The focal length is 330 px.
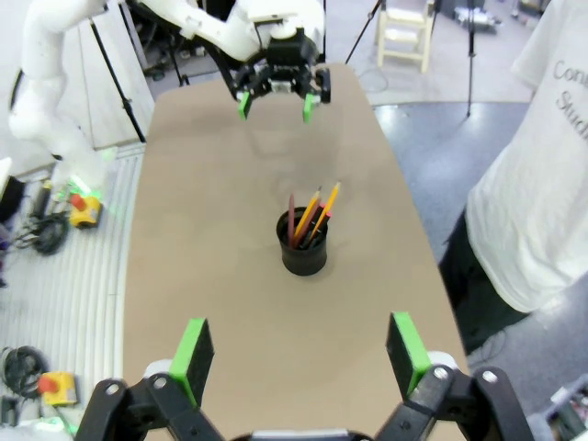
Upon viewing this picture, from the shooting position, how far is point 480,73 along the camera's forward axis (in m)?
2.489

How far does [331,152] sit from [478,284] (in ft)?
1.616

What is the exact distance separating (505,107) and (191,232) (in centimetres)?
271.7

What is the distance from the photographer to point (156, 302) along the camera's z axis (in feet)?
1.902

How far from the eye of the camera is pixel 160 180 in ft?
2.419

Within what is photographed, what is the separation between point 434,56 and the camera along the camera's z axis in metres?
2.653

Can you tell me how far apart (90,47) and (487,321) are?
6.928ft

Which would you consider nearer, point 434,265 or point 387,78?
point 434,265

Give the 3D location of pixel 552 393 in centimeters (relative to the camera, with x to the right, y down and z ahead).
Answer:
(127.5, 81.6, 112.5)

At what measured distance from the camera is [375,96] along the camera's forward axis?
7.592 feet

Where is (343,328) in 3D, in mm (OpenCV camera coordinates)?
(82, 168, 537)

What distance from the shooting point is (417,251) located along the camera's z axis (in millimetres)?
602

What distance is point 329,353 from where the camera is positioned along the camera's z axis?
51.7 centimetres

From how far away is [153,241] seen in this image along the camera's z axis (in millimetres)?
652

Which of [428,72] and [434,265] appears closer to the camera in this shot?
[434,265]

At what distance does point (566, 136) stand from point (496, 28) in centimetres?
422.7

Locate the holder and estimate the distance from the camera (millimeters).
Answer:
(303,243), 569 millimeters

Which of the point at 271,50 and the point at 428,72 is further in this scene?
the point at 428,72
